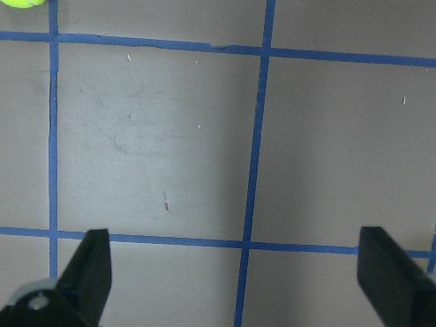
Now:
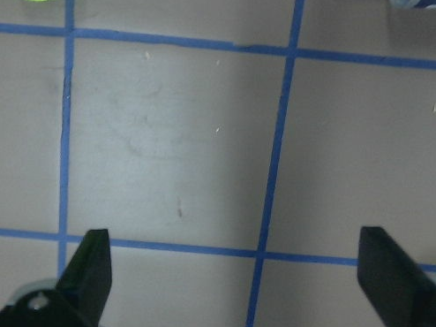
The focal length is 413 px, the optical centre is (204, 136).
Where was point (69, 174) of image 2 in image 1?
[57, 173]
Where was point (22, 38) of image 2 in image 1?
[9, 44]
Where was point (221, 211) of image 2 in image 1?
[205, 204]
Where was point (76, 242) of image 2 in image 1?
[67, 238]
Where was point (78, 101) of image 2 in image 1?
[64, 102]
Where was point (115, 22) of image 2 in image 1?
[97, 26]
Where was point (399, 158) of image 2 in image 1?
[371, 149]
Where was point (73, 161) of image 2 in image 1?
[61, 160]
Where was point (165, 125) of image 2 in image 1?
[148, 123]
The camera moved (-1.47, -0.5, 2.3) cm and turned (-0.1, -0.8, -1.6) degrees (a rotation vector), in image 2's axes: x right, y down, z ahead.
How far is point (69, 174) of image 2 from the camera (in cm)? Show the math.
In image 1: (57, 173)
Lens distortion: small
Without the rotation = (57, 173) rotated by (0.1, 0.8, 1.6) degrees = (63, 168)
Shift in x = 63 - 69 = -6 px, too small to triangulate
Estimated depth ≈ 47.4 cm
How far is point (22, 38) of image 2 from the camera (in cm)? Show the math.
In image 1: (9, 44)
Lens distortion: small
Without the rotation = (9, 44) rotated by (0.1, 0.8, 1.6) degrees = (19, 39)
Shift in x = 19 - 22 = -3 px, too small to triangulate
Estimated depth ≈ 43.8 cm
